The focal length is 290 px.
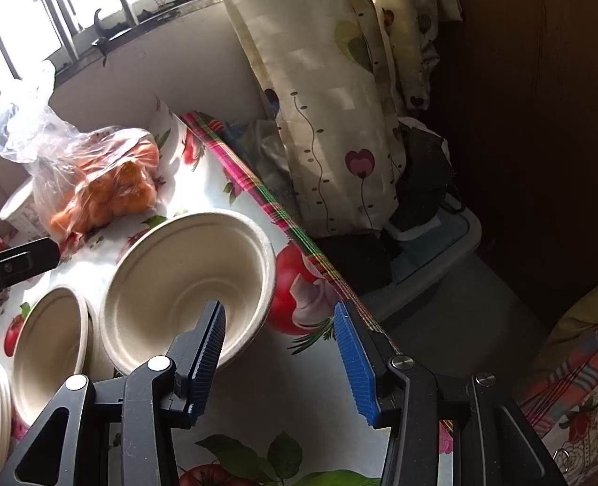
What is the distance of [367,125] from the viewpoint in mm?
349

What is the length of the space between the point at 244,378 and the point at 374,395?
0.413 ft

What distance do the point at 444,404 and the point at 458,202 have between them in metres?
0.691

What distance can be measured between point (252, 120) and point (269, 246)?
21.39 inches

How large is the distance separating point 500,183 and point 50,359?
96.3 centimetres

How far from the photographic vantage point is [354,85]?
319 millimetres

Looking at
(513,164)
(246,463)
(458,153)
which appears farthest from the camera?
(458,153)

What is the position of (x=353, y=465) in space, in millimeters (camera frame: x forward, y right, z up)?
(127, 33, -126)

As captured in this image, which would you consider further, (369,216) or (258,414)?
(369,216)

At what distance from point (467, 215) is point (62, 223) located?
2.643ft

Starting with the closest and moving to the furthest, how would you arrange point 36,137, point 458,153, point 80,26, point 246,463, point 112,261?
point 246,463, point 36,137, point 112,261, point 80,26, point 458,153

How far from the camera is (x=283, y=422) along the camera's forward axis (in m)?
0.152

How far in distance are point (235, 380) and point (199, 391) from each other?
11.4cm

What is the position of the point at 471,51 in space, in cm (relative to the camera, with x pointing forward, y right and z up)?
(48.8, 42.6, 44.8)

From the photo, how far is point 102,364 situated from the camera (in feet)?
0.510

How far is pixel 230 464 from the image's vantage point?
0.449 ft

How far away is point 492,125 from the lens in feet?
1.872

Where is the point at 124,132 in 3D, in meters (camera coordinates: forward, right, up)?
(0.343, -0.253, 0.161)

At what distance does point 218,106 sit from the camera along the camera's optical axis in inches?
22.45

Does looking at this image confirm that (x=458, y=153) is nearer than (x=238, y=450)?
No

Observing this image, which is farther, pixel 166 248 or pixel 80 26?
pixel 80 26

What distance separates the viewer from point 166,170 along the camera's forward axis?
372mm

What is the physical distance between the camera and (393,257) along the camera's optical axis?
574mm
